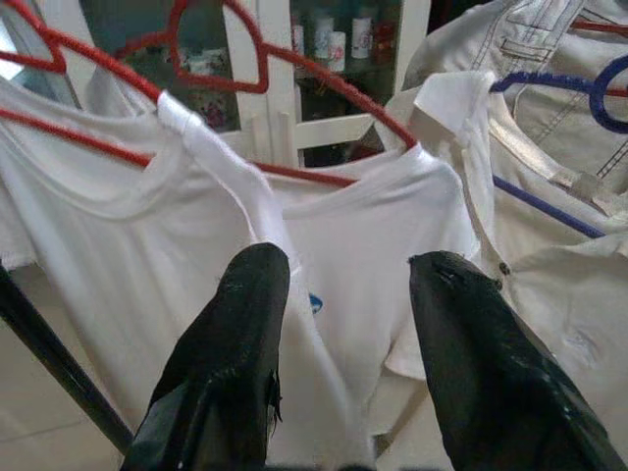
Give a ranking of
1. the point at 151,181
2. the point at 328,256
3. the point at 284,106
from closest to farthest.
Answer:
the point at 151,181
the point at 328,256
the point at 284,106

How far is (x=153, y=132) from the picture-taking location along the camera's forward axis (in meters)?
0.226

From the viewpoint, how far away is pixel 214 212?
0.755 ft

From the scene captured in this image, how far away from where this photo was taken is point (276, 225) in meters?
0.208

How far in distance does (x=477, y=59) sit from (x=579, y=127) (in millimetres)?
131

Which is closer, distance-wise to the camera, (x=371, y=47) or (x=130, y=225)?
(x=130, y=225)

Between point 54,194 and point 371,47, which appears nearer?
point 54,194

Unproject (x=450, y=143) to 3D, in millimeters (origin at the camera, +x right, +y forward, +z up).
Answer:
(111, 335, 77)

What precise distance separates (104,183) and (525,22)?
0.403 meters

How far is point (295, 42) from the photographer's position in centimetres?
91.0

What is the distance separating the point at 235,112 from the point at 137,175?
78.9cm

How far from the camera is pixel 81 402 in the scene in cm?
44.3

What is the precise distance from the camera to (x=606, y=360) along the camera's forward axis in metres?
0.314

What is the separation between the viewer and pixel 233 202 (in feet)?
0.701

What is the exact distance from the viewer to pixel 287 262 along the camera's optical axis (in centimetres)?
10.1

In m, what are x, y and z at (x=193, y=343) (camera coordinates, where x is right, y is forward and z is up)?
(-0.021, 0.066, -0.018)

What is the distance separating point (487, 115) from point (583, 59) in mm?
182

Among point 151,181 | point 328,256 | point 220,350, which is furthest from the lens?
point 328,256

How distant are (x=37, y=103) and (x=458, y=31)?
0.398 m

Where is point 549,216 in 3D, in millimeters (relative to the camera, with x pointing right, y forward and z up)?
(199, 344, 17)

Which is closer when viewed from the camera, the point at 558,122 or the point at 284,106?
the point at 558,122

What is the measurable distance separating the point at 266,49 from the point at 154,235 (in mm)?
148

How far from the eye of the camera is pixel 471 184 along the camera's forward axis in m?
0.321
